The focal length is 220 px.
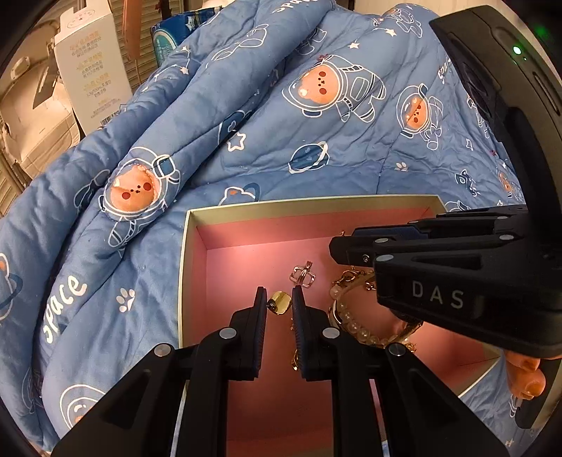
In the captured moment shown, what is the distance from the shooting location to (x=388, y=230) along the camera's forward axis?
0.119 meters

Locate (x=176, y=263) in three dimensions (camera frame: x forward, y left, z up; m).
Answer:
(0.150, 0.079, -0.020)

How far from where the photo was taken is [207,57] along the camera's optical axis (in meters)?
0.189

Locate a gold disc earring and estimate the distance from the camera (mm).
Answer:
(281,301), 123 mm

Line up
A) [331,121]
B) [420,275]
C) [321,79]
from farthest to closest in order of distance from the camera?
1. [331,121]
2. [321,79]
3. [420,275]

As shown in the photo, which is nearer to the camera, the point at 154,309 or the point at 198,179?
the point at 154,309

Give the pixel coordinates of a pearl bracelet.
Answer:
(351, 323)

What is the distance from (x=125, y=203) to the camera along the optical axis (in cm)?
13.6

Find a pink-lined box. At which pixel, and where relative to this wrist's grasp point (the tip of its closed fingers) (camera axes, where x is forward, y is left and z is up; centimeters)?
[196,224], offset (0.5, 5.6, 4.3)

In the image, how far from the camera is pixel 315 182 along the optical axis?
207 millimetres

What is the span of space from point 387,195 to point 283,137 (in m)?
0.116

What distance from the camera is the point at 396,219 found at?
16.8 centimetres

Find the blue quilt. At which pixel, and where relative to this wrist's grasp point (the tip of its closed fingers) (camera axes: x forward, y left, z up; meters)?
(281, 140), offset (0.070, -0.001, 0.131)

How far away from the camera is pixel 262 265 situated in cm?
15.9

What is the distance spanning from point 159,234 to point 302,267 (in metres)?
0.121

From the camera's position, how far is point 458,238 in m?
0.060

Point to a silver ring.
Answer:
[302, 276]

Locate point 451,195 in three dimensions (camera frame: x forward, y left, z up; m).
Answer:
(0.213, -0.223, 0.053)

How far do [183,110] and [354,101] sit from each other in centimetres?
16.7

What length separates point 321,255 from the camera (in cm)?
16.6

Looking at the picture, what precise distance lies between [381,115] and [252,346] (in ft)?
0.864

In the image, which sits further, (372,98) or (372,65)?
(372,98)

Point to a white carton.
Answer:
[90,70]
